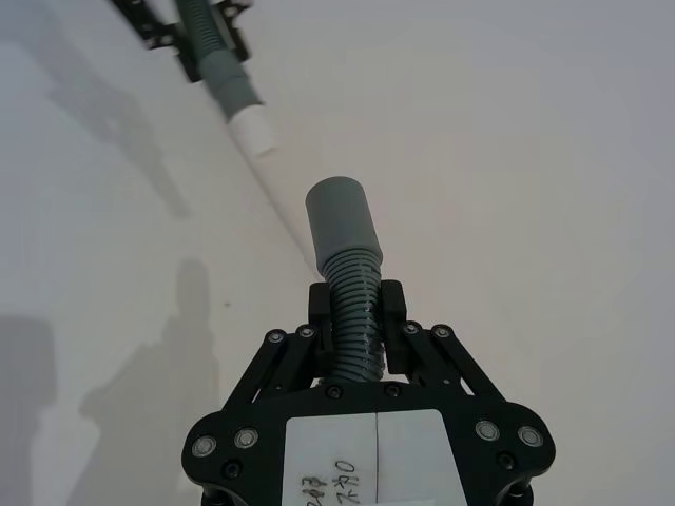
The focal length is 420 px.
* **depth at the surface at (143, 466) (cm):** 23.0
* **Euclidean distance the surface at (299, 413) to the collar seen at (338, 216) (cm):** 8.5
* **lens-to-collar seen at (338, 216) distance (cm):** 17.5
* **distance camera to the surface at (302, 45) (cm):** 47.0
